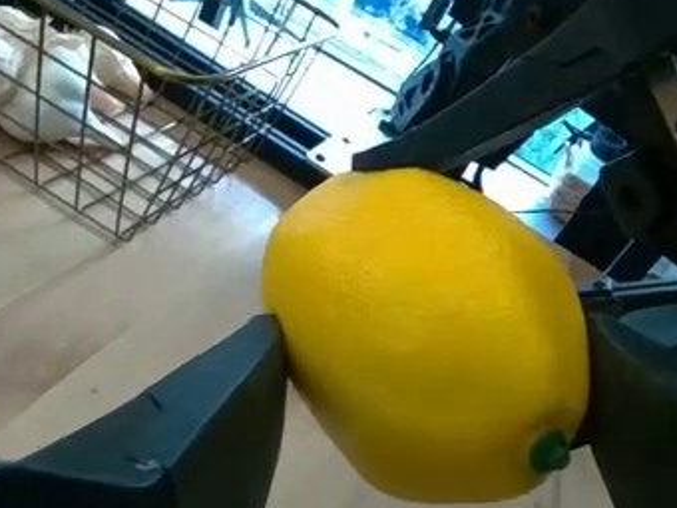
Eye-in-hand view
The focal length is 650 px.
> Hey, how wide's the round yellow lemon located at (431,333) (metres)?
About 0.046 metres across.
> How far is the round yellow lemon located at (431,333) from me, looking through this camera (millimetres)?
Approximately 92 millimetres.
